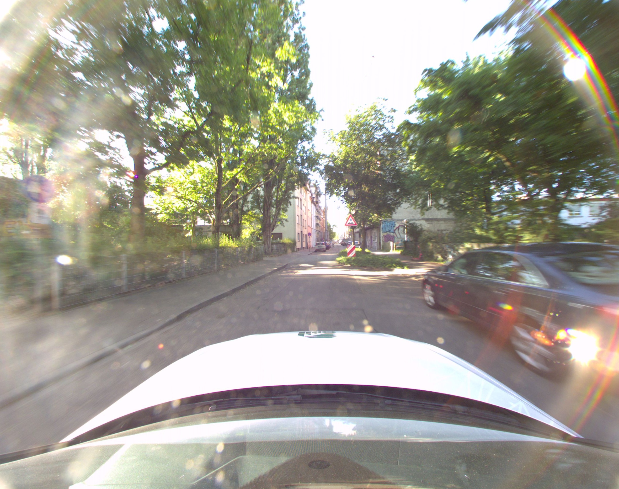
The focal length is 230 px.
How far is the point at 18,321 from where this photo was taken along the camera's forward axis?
4514 mm

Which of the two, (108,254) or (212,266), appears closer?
(108,254)

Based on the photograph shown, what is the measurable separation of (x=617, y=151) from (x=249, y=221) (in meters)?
27.4

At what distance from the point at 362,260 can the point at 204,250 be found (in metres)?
8.60

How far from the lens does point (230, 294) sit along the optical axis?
7.35m

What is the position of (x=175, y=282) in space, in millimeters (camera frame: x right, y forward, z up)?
(-5022, 8430, -1402)

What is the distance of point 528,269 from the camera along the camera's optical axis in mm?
2838

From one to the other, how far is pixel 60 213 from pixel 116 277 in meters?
34.7

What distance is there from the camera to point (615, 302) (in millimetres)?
2064

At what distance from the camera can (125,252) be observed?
708 cm

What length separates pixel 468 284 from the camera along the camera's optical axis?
12.3 feet

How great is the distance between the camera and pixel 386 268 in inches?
480

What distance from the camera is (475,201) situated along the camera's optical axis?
62.5 ft

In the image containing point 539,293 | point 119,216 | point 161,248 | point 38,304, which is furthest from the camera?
point 119,216

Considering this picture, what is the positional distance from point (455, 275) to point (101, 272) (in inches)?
320

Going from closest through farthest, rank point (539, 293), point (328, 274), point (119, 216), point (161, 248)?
point (539, 293) < point (161, 248) < point (328, 274) < point (119, 216)

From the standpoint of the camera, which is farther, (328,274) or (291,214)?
(291,214)

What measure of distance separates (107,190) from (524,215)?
3820 cm

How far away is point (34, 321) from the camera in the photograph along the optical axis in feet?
14.8

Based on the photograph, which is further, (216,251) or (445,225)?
(445,225)

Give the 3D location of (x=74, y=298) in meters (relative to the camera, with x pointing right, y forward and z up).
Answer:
(-6.04, 5.86, -1.37)

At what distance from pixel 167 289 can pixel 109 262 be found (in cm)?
170

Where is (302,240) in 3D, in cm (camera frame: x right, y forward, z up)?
(-198, 4133, 46)
